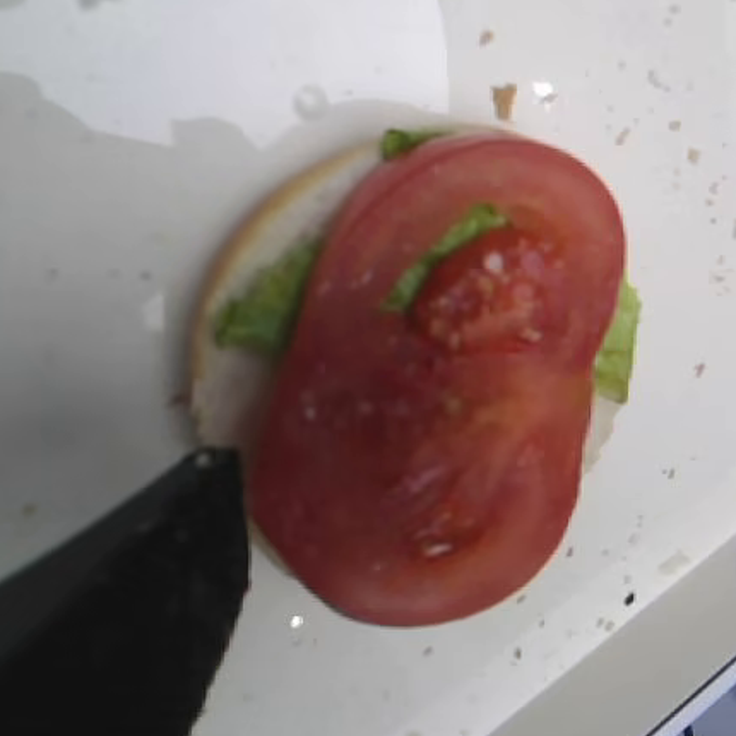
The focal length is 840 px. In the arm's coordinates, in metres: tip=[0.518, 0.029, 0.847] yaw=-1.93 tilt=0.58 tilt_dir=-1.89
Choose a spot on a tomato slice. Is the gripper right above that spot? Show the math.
Tomato slice: at (447, 377)
Spot straight below the gripper: (409, 432)
Gap right in the picture ≈ 0.008 m
Gap up in the picture ≈ 0.008 m
Picture right, in the arm's axes = (cos(yaw), sin(yaw)) = (cos(-1.93), sin(-1.93)) = (-0.352, -0.936)
Picture up, in the arm's axes = (-sin(yaw), cos(yaw)) = (0.936, -0.352)
Move = gap right × picture right + gap up × picture up = 0.008 × (-0.352, -0.936) + 0.008 × (0.936, -0.352) = (0.005, -0.010) m
Target = tip + move = (0.518, 0.029) + (0.005, -0.010) = (0.523, 0.019) m
Length of the move = √(0.005² + (-0.010)²) = 0.011 m
Lined up (within 0.02 m)? 0.011 < 0.02, so yes
